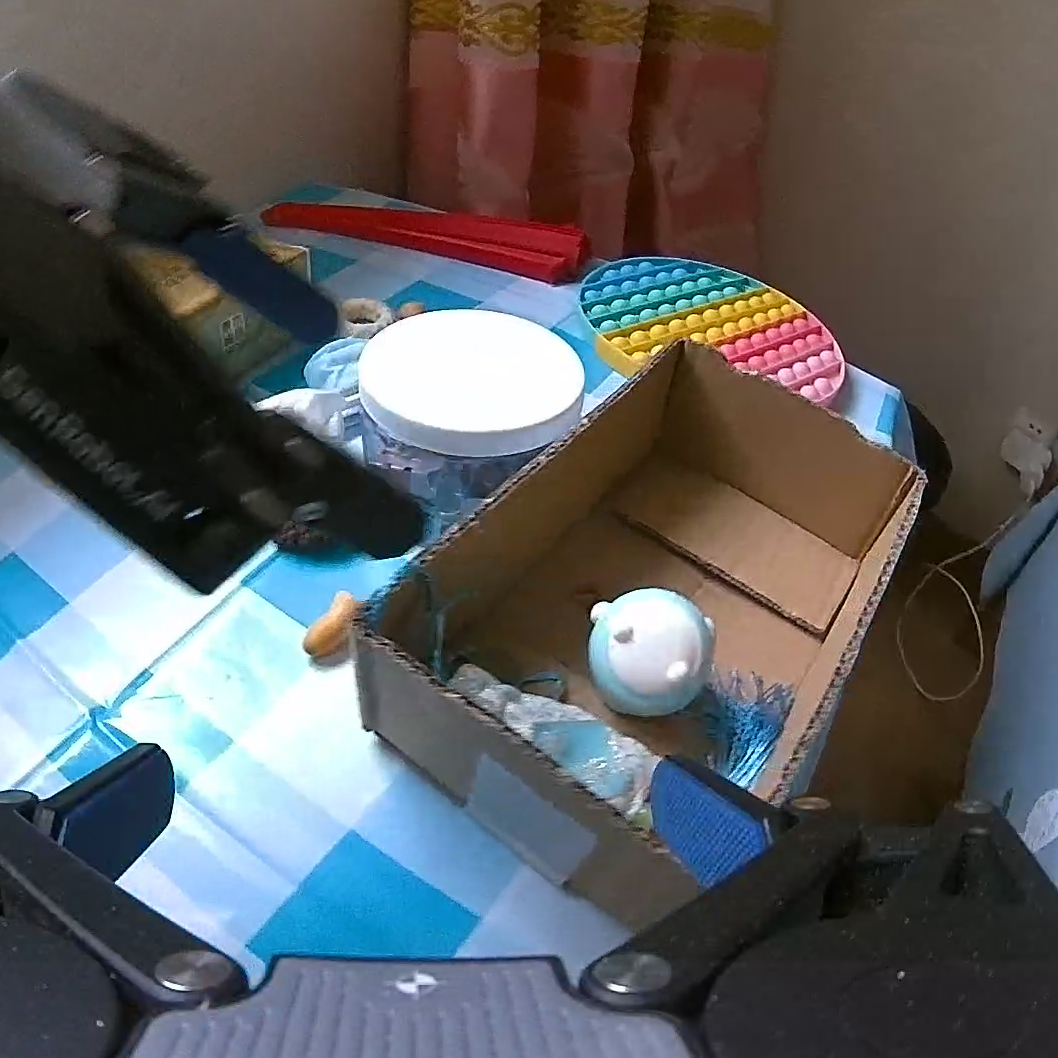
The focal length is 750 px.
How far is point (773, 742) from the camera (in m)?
0.246
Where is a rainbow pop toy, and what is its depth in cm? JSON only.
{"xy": [638, 305], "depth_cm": 47.6}
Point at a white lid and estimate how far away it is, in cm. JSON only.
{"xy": [466, 382], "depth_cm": 30.6}
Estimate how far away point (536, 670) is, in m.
0.285
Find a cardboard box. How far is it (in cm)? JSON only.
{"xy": [710, 486], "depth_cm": 36.0}
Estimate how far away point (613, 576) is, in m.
0.321
